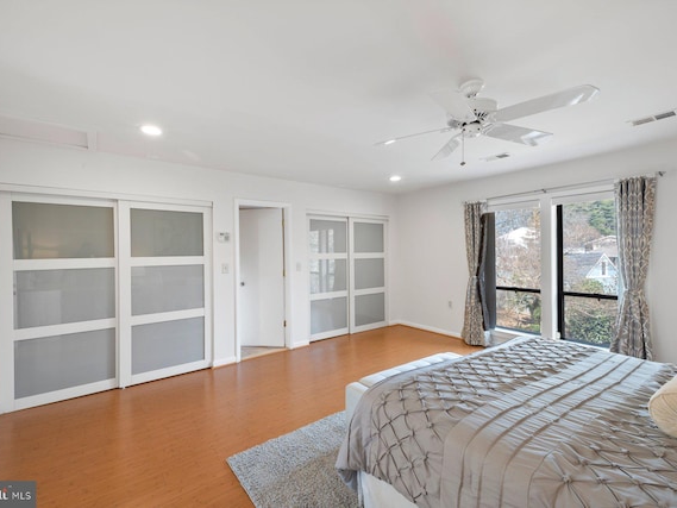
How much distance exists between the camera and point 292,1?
1.34m

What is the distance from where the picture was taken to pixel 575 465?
1120mm

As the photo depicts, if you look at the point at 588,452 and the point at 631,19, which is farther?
the point at 631,19

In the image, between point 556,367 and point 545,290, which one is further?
point 545,290

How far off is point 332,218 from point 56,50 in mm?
3868

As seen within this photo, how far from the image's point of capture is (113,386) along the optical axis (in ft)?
10.8

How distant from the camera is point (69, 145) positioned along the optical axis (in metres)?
2.92

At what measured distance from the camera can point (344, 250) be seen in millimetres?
5357

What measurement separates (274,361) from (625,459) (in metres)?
3.58

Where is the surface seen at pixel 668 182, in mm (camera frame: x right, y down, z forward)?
(3336, -725, 3184)

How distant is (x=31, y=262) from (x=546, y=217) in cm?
574

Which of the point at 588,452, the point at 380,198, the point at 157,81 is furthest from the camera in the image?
the point at 380,198

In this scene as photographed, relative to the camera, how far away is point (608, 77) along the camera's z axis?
1.97 meters

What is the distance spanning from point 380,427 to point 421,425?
9.7 inches

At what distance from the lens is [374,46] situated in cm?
164

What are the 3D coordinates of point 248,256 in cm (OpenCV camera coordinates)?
(-143, 4, 487)

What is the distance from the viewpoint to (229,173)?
4003 mm

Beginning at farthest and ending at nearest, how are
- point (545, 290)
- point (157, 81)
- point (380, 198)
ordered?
point (380, 198)
point (545, 290)
point (157, 81)

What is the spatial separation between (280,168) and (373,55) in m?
2.39

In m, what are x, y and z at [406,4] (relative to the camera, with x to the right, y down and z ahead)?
(0.30, -1.10, 1.37)

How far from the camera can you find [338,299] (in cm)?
529

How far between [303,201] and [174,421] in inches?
126

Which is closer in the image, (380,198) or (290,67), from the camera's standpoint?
(290,67)
